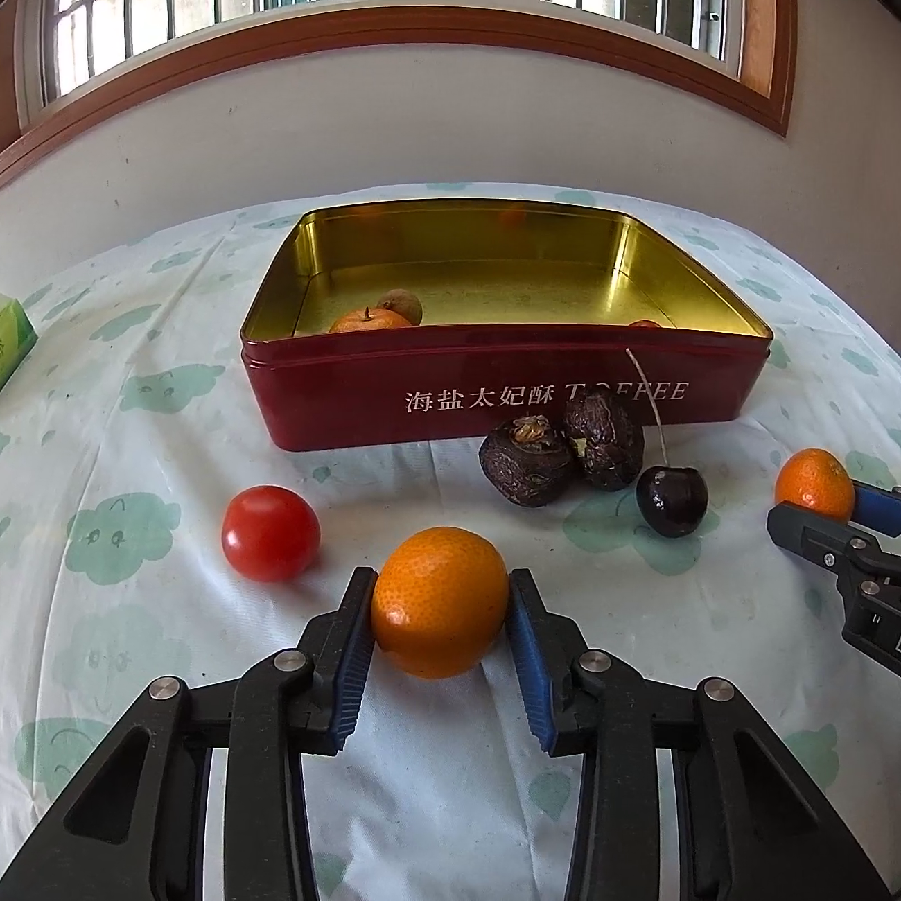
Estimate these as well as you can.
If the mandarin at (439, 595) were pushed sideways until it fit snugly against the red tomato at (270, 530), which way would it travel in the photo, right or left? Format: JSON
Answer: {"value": "left"}
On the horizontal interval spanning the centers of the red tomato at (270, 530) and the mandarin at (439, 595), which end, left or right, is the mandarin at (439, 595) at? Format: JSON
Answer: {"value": "right"}
